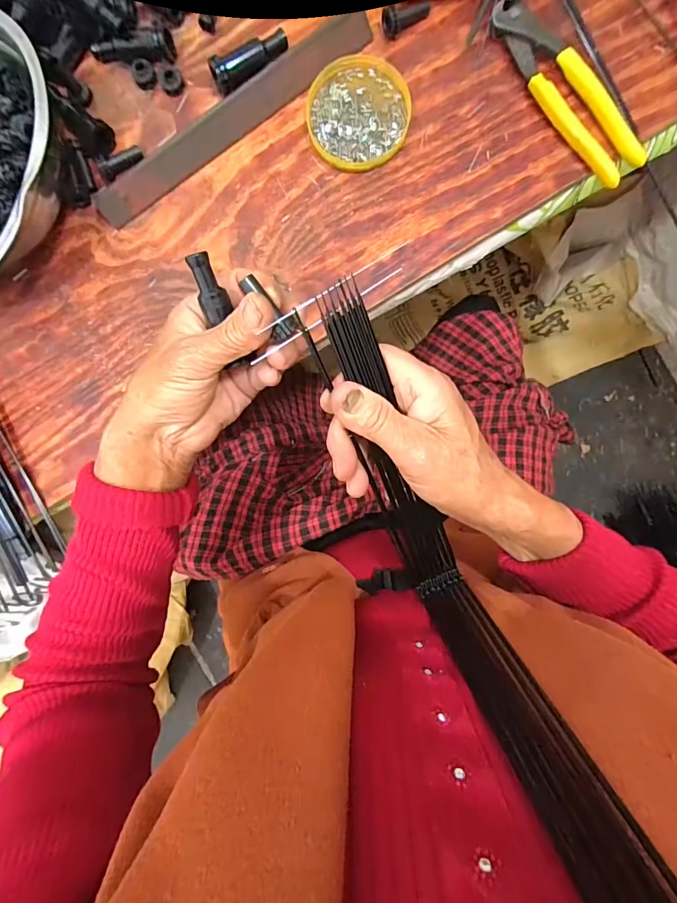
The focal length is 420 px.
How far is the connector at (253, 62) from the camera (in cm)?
34.1
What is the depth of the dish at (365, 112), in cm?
34.5
